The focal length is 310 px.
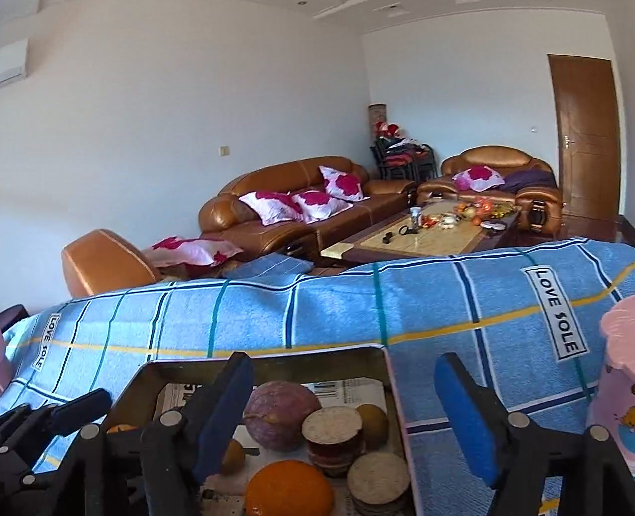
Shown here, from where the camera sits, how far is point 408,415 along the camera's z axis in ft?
0.618

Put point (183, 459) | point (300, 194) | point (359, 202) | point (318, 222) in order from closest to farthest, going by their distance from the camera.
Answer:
point (183, 459) < point (318, 222) < point (300, 194) < point (359, 202)

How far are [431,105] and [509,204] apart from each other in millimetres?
2489

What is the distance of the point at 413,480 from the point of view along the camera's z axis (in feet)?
0.334

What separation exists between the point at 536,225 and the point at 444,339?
2.961 m

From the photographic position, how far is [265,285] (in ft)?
1.033

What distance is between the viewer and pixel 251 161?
286.4 cm

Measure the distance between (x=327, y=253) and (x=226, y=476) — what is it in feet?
4.685

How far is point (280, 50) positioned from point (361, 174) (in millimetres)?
1808

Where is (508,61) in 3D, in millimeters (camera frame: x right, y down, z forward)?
(2371, -2601, 2765)

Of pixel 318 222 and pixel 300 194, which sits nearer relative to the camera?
pixel 318 222

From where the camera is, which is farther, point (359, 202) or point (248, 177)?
point (359, 202)

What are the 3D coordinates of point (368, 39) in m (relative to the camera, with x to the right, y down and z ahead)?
(0.693, -3.397, 3.791)

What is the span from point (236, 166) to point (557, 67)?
405.3 cm

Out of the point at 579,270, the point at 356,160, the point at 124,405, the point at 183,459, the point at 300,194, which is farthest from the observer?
the point at 356,160

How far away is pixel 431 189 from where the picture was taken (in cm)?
312.2

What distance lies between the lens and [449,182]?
307.2 cm

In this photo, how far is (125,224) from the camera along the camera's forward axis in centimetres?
204.3

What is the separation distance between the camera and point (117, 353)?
0.938 ft

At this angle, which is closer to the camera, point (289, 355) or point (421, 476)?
point (421, 476)

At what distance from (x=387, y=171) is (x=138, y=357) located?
3875 mm

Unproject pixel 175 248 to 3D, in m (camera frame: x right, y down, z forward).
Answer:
(-0.714, -0.057, 1.420)

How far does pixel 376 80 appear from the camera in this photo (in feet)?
13.107
